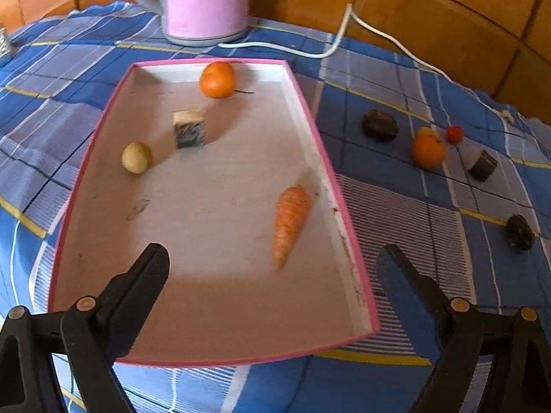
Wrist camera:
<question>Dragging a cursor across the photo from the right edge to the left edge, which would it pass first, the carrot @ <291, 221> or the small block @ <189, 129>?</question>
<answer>the carrot</answer>
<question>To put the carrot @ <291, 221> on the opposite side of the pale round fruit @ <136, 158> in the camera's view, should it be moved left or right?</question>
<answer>left</answer>
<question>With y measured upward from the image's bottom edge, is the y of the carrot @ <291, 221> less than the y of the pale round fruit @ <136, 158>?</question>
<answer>yes</answer>
